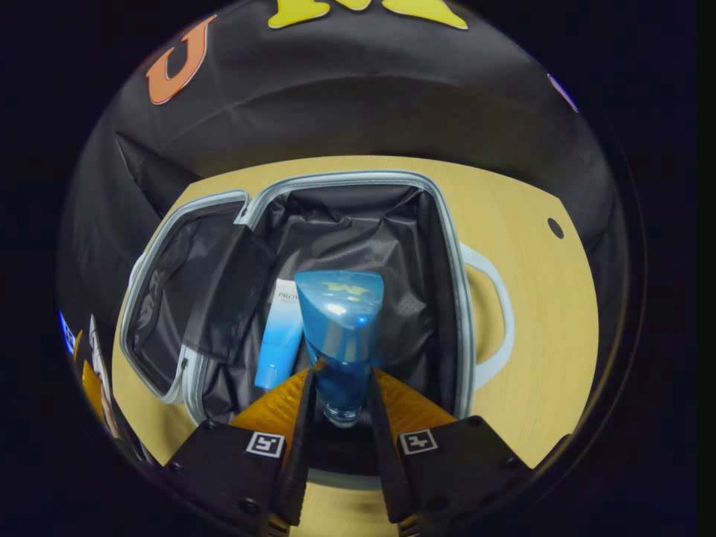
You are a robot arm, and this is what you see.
When you look at this picture and think about how far things are from the camera, which would you say is nearer, point 133,204 or point 271,432?
Answer: point 271,432
When you look at this picture and think about how far things are from the camera, which would you say is nearer, point 234,301 or point 441,434?
Answer: point 441,434
When you look at this picture and think about how far things are from the camera, which would you say is nearer, point 465,413 or point 299,211?
Answer: point 465,413
Under 20 cm from the camera, point 304,409?
Answer: yes
need distance point 465,413 to point 133,204
In cm, please.
Answer: 99.3
